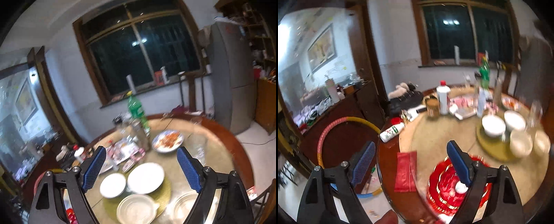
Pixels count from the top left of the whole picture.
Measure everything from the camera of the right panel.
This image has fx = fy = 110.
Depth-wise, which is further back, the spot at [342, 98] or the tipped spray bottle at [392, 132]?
spot at [342, 98]
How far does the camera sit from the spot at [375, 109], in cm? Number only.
156.0
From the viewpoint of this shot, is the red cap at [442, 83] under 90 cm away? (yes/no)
yes
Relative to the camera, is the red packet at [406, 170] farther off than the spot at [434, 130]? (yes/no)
no
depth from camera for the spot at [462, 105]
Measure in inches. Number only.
24.3
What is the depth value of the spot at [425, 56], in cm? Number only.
152.0
